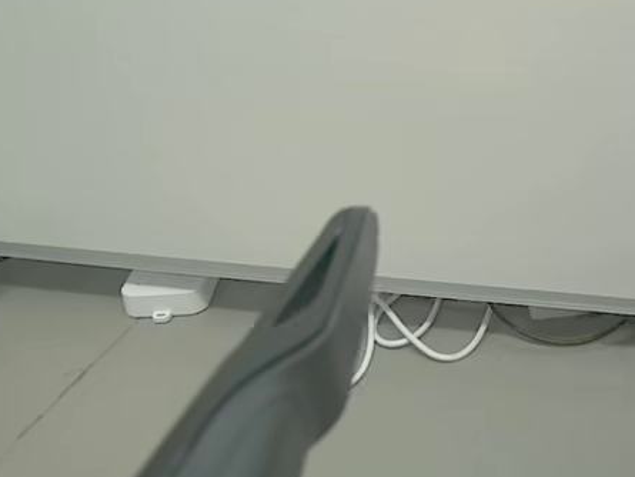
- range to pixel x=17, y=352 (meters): 0.883
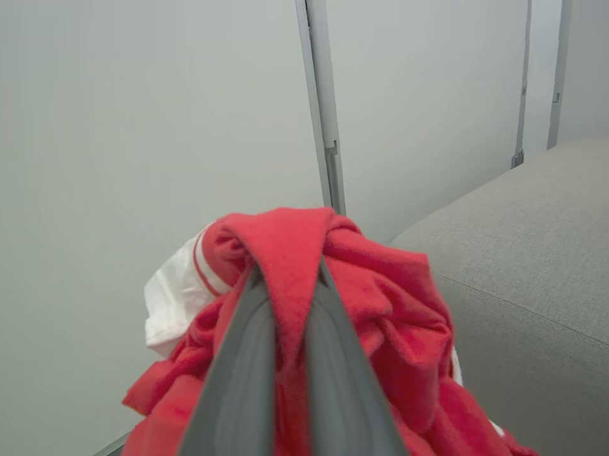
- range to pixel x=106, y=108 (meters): 0.467
